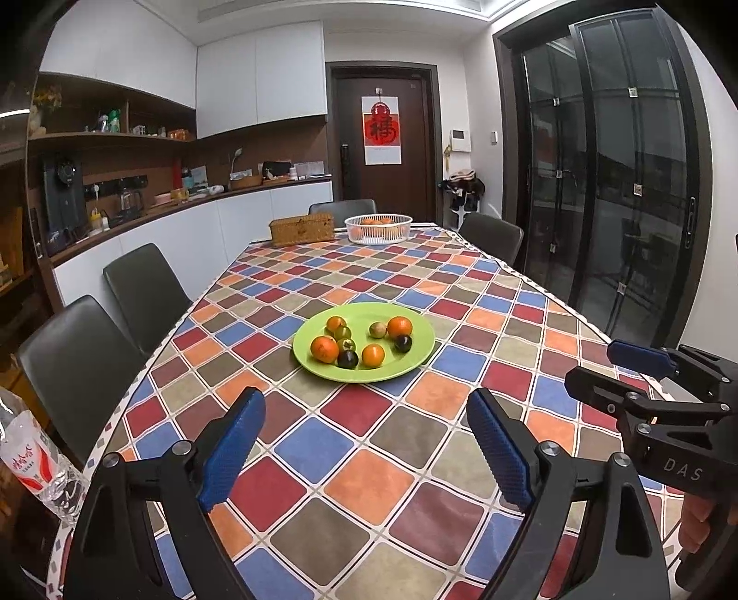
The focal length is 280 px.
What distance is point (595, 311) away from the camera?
3.953ft

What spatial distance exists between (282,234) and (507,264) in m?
0.814

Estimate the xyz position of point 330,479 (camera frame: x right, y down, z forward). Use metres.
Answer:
(-0.035, 0.163, 0.246)

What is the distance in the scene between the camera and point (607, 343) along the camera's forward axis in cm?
38.6

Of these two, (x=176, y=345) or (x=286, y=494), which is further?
(x=176, y=345)

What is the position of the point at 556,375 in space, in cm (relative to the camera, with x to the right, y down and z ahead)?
(28.1, 9.0, 34.5)

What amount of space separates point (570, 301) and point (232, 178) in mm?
2562

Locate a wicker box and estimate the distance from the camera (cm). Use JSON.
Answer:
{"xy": [302, 229], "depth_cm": 105.0}

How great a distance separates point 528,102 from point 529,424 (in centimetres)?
215.7

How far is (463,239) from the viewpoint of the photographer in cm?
100.5

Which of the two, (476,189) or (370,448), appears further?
(476,189)

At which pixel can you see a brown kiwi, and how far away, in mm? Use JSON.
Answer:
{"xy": [378, 329], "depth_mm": 448}

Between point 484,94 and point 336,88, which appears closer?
point 484,94

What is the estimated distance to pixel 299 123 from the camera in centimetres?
177.0

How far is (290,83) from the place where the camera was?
1484 mm

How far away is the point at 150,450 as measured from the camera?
254 millimetres

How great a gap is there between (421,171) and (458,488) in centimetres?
263.4

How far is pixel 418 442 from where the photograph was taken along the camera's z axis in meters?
0.280

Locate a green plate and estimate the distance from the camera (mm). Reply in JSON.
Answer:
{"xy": [417, 358], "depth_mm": 382}

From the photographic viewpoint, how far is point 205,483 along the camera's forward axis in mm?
61

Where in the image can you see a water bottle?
[32,461]
